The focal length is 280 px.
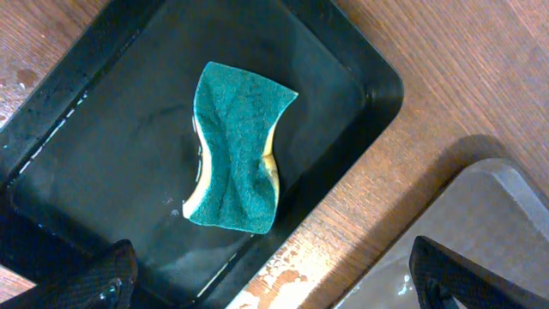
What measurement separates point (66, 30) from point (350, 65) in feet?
0.710

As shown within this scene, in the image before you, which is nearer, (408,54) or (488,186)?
(408,54)

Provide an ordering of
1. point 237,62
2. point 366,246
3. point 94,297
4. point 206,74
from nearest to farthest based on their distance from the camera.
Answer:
point 94,297, point 206,74, point 237,62, point 366,246

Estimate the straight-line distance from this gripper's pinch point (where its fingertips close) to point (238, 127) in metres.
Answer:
0.121

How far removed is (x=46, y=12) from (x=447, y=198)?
36.9 centimetres

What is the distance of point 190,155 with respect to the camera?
8.93 inches

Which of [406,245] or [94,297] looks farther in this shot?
[406,245]

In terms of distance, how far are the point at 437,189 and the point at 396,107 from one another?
0.120 meters

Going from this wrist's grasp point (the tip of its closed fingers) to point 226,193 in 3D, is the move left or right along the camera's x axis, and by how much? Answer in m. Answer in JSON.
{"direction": "left", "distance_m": 0.035}

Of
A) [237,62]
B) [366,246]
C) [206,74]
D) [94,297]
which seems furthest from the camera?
[366,246]

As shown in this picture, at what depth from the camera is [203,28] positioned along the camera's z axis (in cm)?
21.3

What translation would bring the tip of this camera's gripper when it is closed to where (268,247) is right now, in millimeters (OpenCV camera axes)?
(-5, 41, 131)

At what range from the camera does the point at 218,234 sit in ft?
0.794

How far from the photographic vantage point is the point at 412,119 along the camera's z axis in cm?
25.5

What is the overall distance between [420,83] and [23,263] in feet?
1.106

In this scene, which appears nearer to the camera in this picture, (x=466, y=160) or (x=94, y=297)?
(x=94, y=297)

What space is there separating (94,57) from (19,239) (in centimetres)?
14.2

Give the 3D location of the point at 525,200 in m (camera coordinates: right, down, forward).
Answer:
(0.258, 0.047, 0.285)

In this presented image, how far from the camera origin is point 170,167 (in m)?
0.226

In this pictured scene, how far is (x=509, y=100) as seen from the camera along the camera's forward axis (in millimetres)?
269

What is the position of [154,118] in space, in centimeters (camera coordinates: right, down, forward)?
(-9.5, -2.9, 21.8)

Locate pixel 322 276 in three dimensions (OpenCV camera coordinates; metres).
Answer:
(0.044, 0.117, 0.266)

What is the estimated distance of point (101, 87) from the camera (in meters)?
0.208

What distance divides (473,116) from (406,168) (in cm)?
8.4

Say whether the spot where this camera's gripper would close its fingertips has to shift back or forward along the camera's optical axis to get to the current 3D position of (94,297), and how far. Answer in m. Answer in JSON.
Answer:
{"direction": "back", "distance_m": 0.024}

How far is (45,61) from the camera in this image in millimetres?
201

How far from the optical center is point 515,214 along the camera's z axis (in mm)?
290
